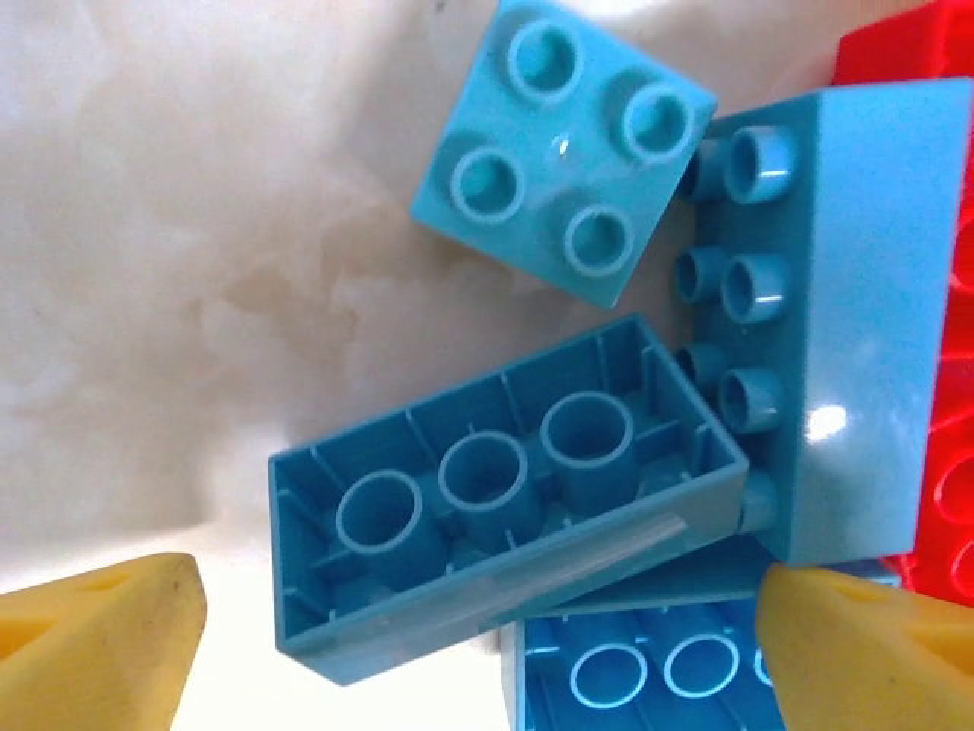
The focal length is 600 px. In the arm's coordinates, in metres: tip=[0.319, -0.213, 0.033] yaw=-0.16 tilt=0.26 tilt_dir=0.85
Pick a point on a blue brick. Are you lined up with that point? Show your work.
Blue brick: at (827, 191)
Going straight down, the gripper lands at: (482, 589)
Offset right in the picture ~ 0.039 m
Offset up in the picture ~ 0.060 m
Picture right, in the arm's axes = (cos(yaw), sin(yaw)) = (cos(-0.16), sin(-0.16)) = (0.987, -0.159)
Picture up, in the arm's axes = (-sin(yaw), cos(yaw)) = (0.159, 0.987)
Move = offset right * picture right + offset up * picture up = 0.039 * (0.987, -0.159) + 0.060 * (0.159, 0.987) = (0.048, 0.053) m
New position = tip + move = (0.319, -0.213) + (0.048, 0.053) = (0.367, -0.160) m
Length of the move = sqrt(0.048**2 + 0.053**2) = 0.072 m
Lined up (within 0.02 m)? 0.072 >= 0.02, so no
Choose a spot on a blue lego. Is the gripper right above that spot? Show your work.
Blue lego: at (572, 133)
Going straight down, the gripper lands at: (482, 589)
Offset right in the picture ~ 0.010 m
Offset up in the picture ~ 0.068 m
Picture right, in the arm's axes = (cos(yaw), sin(yaw)) = (cos(-0.16), sin(-0.16)) = (0.987, -0.159)
Picture up, in the arm's axes = (-sin(yaw), cos(yaw)) = (0.159, 0.987)
Move = offset right * picture right + offset up * picture up = 0.010 * (0.987, -0.159) + 0.068 * (0.159, 0.987) = (0.021, 0.066) m
New position = tip + move = (0.319, -0.213) + (0.021, 0.066) = (0.340, -0.147) m
Length of the move = sqrt(0.021**2 + 0.066**2) = 0.069 m
Lined up (within 0.02 m)? 0.069 >= 0.02, so no
